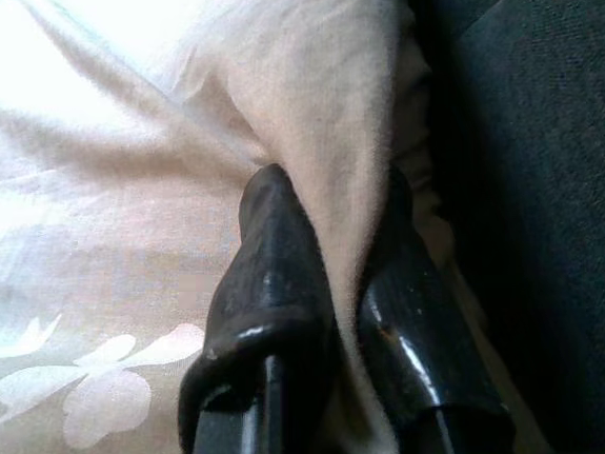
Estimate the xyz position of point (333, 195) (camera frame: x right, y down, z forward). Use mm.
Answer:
(4, -5, 61)

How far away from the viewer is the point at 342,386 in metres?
0.060

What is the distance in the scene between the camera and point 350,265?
2.27 inches

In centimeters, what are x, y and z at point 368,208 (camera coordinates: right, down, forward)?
(0.9, -0.3, 6.0)

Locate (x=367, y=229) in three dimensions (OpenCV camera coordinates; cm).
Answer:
(0.9, 0.0, 5.9)

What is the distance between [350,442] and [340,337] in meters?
0.016

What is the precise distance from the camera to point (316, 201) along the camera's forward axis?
0.203 ft

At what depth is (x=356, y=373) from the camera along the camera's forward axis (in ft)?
0.192

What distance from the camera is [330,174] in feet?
0.205

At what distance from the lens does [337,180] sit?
0.062 m

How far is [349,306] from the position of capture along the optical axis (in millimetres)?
58

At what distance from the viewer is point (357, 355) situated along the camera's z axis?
0.058 meters

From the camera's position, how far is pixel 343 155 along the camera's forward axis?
64mm
